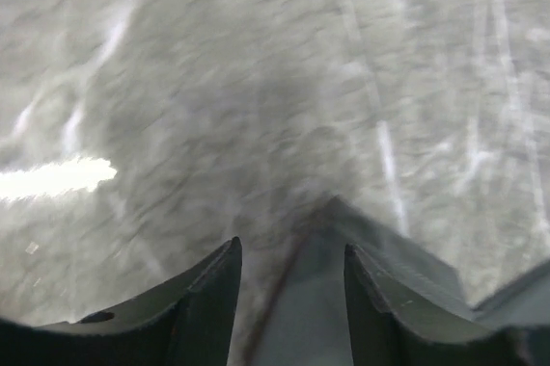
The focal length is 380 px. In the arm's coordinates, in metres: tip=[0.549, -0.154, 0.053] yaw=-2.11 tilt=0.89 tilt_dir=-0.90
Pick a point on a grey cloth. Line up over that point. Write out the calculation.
Grey cloth: at (299, 357)
Spot straight below the gripper: (267, 238)
Offset right in the image ≈ 0.017 m
Offset up in the image ≈ -0.062 m
Image right, in the arm's axes = (cos(yaw), sin(yaw)) = (cos(-2.11), sin(-2.11)) = (-0.513, -0.858)
Image up, in the arm's axes = (-sin(yaw), cos(yaw)) = (0.858, -0.513)
Move = offset right × image right + offset up × image up = 0.017 × (-0.513, -0.858) + (-0.062) × (0.858, -0.513) = (-0.062, 0.017) m
Target = tip + move = (0.549, -0.154) + (-0.062, 0.017) = (0.487, -0.137) m
Length of the move = √((-0.062)² + 0.017²) = 0.064 m
Lined up to begin with (within 0.02 m)? 0.064 ≥ 0.02, so no
